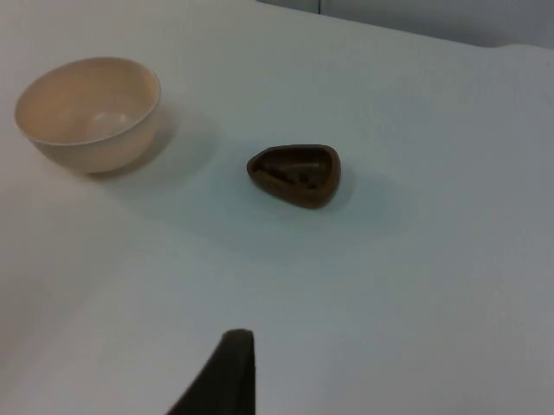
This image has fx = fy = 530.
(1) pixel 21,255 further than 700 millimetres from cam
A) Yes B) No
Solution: B
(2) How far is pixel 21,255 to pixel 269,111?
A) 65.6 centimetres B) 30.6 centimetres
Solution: B
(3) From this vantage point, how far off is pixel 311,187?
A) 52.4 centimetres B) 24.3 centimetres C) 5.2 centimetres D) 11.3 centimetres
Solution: A
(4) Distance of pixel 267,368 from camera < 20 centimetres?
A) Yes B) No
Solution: B
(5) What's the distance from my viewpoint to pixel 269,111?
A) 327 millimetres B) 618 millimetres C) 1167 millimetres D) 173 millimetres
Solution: B
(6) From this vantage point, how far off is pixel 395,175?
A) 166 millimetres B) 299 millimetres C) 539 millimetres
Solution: C
